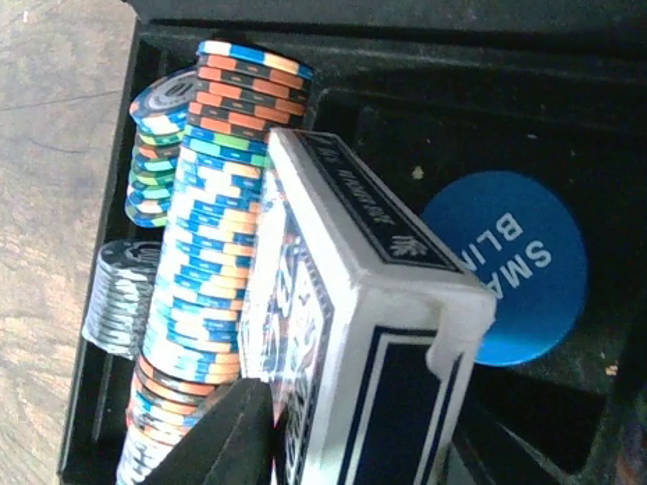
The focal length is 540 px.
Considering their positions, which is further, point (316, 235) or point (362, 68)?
point (362, 68)

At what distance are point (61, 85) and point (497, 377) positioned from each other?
319mm

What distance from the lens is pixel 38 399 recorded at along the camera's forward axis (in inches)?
13.72

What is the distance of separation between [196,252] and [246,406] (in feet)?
0.292

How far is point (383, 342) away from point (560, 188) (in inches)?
3.31

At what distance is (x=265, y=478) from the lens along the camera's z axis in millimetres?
91

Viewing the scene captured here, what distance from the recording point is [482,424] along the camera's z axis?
7.2cm

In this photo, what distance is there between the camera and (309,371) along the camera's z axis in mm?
75

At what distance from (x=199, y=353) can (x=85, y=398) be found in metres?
0.105

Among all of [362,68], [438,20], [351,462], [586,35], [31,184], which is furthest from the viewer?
[31,184]

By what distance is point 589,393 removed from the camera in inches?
4.83

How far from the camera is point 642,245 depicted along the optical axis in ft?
0.379

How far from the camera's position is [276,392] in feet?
0.318

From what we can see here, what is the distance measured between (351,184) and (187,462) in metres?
0.055

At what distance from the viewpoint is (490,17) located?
0.106 m

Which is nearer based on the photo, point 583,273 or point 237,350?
point 583,273

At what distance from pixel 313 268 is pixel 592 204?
0.077 meters

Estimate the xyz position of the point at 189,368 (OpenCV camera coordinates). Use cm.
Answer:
(-4.0, 3.8, 16.8)

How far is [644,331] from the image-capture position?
0.098 m

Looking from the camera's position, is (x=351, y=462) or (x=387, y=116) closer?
(x=351, y=462)

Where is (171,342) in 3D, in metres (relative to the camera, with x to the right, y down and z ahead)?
(-0.046, 0.030, 0.168)

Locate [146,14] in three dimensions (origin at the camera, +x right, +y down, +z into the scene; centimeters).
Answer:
(-6.6, -8.5, 19.8)

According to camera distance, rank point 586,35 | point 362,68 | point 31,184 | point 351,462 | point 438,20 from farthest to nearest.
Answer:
point 31,184
point 362,68
point 438,20
point 586,35
point 351,462
